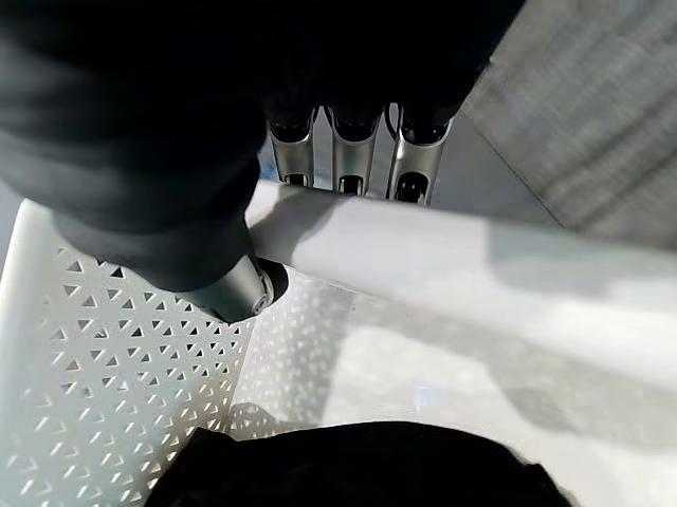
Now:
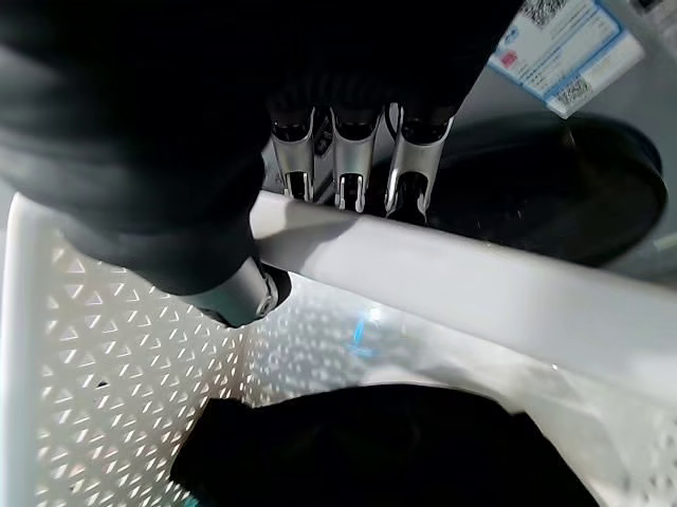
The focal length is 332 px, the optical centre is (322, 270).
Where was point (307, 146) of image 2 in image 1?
on the gripper
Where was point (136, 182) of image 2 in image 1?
on the gripper
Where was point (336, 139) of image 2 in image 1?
on the gripper
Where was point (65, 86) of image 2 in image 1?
on the gripper
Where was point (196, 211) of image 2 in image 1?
on the gripper
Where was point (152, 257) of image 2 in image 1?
on the gripper
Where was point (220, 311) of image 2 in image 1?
on the gripper
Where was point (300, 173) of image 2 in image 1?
on the gripper
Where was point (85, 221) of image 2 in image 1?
on the gripper
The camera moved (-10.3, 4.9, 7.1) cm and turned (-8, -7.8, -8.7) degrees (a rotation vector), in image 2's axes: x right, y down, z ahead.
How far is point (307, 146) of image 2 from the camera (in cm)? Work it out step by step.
Match in image 1: it moves with the camera, so can't triangulate
Estimated depth ≈ 12.7 cm
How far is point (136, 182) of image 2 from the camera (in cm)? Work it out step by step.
Match in image 1: it moves with the camera, so can't triangulate
Estimated depth ≈ 5.1 cm
